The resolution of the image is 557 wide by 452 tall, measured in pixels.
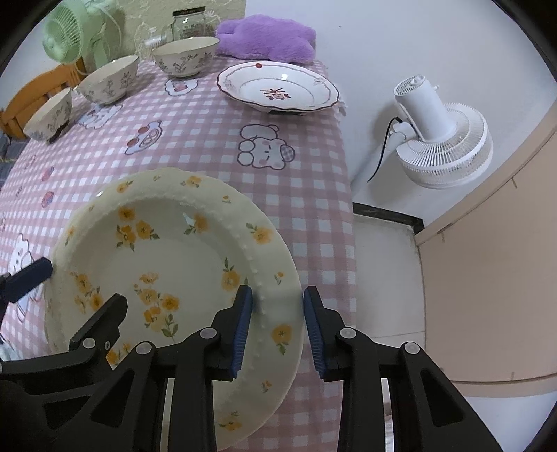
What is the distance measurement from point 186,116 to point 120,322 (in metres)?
0.258

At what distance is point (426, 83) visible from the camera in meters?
0.272

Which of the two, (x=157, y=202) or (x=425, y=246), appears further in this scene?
(x=425, y=246)

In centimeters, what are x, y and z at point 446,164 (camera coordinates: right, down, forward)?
(35.1, -15.2, 32.1)

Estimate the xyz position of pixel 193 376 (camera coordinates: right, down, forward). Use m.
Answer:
(-0.027, 0.045, 0.055)

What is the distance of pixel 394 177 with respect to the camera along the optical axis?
31.15 inches

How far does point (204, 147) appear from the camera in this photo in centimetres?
21.5

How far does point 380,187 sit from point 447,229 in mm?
444

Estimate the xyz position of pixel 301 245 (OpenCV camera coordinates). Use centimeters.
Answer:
(2.1, 0.6, 18.3)

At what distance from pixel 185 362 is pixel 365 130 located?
0.744 metres

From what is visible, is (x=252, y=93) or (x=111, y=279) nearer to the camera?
(x=111, y=279)

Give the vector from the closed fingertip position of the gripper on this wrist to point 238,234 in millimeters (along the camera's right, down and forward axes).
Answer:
(-25, -39, 4)

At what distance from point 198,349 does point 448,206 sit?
1238 mm

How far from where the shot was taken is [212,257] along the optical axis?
0.145 metres

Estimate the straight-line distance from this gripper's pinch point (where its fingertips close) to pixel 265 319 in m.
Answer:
0.020

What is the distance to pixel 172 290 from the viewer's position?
140 mm

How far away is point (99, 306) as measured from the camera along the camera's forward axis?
0.390 ft

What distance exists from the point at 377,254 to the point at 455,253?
1.410 feet

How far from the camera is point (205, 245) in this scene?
14.6cm

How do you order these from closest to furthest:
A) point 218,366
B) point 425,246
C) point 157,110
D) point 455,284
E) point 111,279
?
point 218,366
point 111,279
point 157,110
point 455,284
point 425,246

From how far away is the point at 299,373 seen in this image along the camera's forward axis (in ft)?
0.461

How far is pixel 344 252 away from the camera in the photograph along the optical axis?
18.6 cm

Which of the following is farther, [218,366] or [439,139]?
[439,139]

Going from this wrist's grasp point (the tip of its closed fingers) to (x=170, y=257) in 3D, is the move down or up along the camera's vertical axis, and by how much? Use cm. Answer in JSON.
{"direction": "up", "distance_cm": 2.2}

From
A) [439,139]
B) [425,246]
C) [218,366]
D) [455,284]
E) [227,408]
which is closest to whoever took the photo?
[218,366]

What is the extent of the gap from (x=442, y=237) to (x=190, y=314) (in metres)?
1.179

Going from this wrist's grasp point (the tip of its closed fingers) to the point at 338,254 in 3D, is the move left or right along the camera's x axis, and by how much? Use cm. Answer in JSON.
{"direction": "right", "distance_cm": 5.3}
